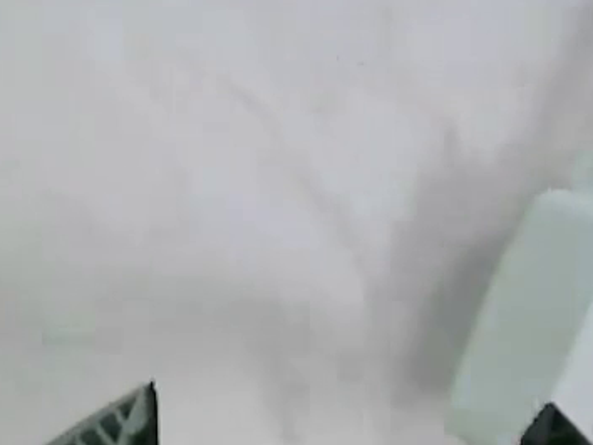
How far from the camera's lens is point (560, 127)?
15.3 centimetres

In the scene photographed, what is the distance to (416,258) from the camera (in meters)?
0.159

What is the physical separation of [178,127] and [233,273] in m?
0.032

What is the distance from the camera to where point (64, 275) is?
160mm

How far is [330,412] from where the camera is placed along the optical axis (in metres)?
0.166

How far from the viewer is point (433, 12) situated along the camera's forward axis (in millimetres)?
149

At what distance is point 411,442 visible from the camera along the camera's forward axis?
167 mm

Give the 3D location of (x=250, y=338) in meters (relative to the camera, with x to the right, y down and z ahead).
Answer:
(-0.010, 0.025, 0.162)

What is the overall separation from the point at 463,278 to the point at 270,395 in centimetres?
4.8

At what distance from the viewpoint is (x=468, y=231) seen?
15.7cm

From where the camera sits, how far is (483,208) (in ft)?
0.513

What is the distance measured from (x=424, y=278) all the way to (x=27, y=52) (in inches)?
3.66

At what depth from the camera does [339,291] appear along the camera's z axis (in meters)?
0.160

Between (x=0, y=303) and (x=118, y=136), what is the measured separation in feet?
0.153

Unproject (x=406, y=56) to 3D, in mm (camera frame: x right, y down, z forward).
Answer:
(20, -31, 150)

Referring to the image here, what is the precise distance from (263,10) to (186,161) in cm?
3.3

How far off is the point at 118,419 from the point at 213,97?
0.069 m

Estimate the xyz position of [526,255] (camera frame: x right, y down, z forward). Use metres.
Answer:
(0.044, 0.007, 0.154)
